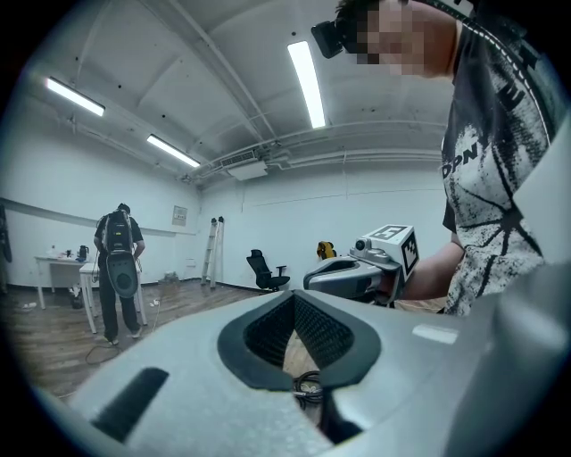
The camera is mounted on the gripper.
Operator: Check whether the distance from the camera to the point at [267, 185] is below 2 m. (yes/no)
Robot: No.
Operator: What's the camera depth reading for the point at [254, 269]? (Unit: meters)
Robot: Around 3.0 m.
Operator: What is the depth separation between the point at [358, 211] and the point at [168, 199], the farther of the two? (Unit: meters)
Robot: Roughly 0.8 m farther from the camera.
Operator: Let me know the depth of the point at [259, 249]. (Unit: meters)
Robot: About 3.3 m.
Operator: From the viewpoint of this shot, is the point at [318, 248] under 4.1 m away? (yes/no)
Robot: Yes.
